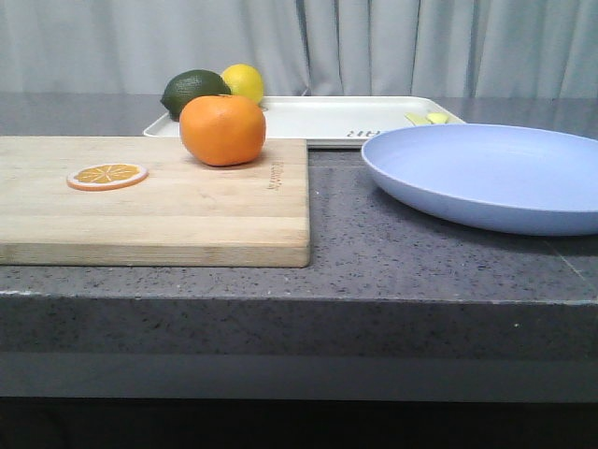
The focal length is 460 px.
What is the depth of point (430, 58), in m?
0.80
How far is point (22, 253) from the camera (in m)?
0.27
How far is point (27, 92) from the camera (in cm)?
84.7
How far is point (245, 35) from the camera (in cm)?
80.0
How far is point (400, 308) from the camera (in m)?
0.24
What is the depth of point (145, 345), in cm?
25.9
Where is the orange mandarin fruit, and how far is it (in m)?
(214, 129), 0.367 m
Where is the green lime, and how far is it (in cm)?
(186, 85), 58.9 cm
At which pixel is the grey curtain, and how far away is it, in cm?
(296, 48), 79.1 cm
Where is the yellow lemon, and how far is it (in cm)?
(242, 79), 64.4 cm
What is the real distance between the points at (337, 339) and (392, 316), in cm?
3.3
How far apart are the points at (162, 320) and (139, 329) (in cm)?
1.5
